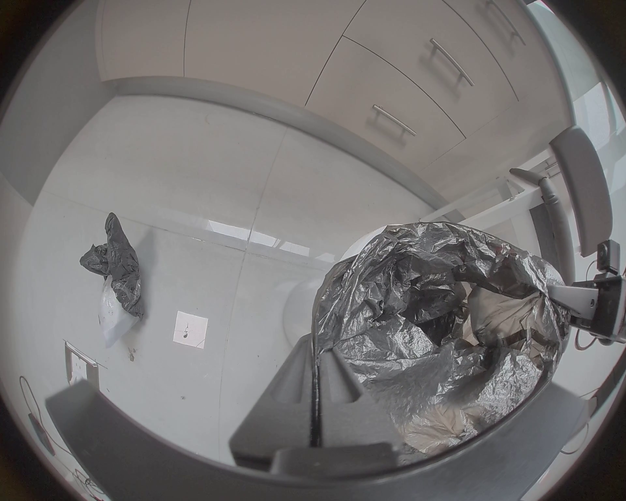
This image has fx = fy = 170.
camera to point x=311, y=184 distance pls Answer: ~45.7 cm
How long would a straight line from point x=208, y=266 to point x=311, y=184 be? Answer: ~33.5 cm
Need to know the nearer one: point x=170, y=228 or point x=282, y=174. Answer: point x=170, y=228
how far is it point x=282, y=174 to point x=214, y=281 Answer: ~31.6 cm
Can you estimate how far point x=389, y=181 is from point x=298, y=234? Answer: ~49.8 cm
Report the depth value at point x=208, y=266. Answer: ~30.1 cm
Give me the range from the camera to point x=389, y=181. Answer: ~63.8 cm
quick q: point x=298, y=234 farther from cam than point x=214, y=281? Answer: yep
